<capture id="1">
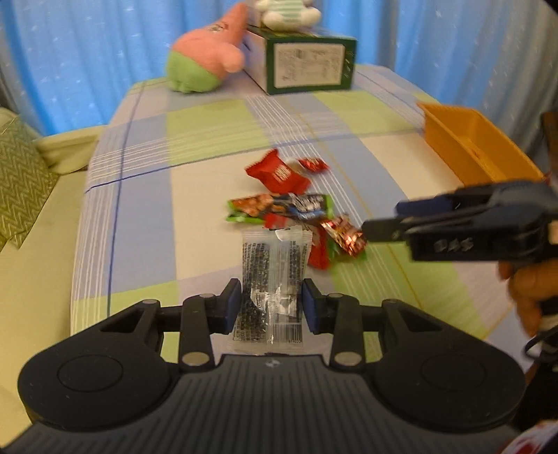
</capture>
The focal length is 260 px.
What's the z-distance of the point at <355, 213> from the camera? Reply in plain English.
Approximately 11.6 inches.
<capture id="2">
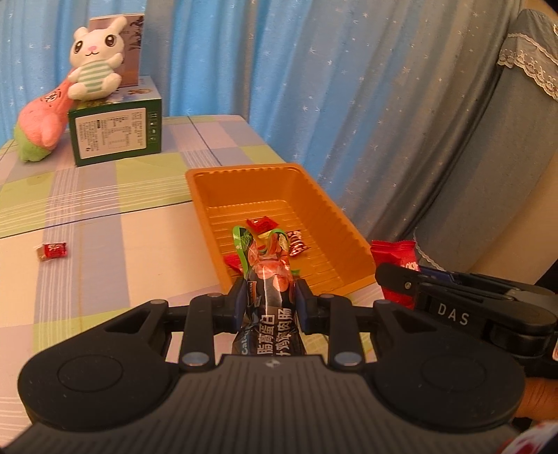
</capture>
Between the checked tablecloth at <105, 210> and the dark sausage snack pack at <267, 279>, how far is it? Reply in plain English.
roughly 14.3 inches
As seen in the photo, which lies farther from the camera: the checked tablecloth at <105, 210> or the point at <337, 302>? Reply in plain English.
The checked tablecloth at <105, 210>, it's more distant.
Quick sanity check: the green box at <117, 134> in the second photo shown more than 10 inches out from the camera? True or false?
True
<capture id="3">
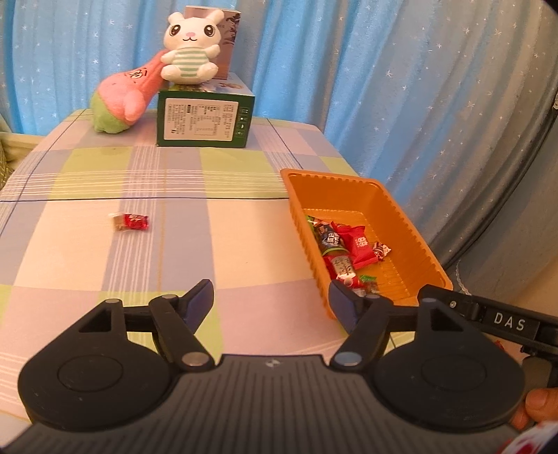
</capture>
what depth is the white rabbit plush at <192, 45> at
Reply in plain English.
16.7 inches.
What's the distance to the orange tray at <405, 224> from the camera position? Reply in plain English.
That's 16.1 inches.
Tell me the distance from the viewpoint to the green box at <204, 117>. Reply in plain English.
I'd estimate 19.7 inches.
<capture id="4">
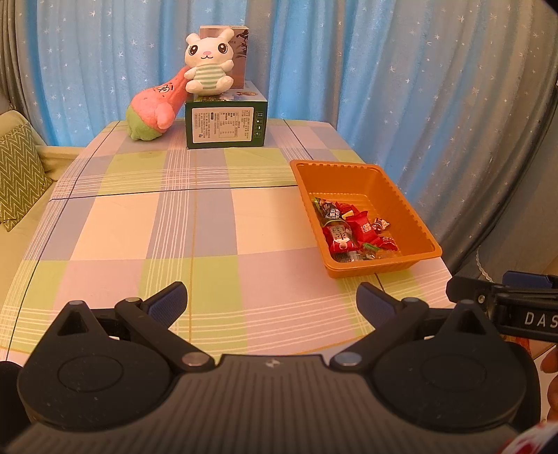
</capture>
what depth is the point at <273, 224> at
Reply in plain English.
Roughly 18.3 inches.
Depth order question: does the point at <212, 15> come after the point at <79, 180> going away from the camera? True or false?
True
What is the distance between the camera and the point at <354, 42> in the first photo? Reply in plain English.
Estimated at 17.1 inches.
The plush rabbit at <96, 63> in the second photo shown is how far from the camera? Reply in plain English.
13.9 inches, roughly.
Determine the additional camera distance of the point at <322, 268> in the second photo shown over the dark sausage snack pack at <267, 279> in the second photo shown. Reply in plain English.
9.9 inches.
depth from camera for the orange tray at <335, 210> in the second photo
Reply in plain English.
Close to 15.8 inches.
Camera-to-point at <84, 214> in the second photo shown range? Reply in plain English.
About 13.9 inches from the camera.
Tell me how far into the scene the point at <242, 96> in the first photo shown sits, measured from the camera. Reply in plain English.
18.8 inches, roughly.
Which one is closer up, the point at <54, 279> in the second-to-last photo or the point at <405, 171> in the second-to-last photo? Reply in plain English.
Should be the point at <54, 279> in the second-to-last photo.
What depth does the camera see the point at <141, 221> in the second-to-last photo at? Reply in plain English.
13.3 inches.
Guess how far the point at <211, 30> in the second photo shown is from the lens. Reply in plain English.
Roughly 25.5 inches.
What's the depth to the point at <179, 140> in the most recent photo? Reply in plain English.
25.9 inches, roughly.
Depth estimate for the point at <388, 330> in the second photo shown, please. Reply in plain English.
Looks like 2.8 inches.
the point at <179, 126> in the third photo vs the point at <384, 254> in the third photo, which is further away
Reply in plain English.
That would be the point at <179, 126> in the third photo.
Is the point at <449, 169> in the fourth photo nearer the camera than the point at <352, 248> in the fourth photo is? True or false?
False
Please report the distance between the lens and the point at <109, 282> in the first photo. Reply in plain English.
9.0 inches.
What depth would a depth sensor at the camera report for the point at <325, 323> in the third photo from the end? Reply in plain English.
Approximately 3.8 inches.
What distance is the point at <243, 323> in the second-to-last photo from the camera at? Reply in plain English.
I'd estimate 11.2 inches.
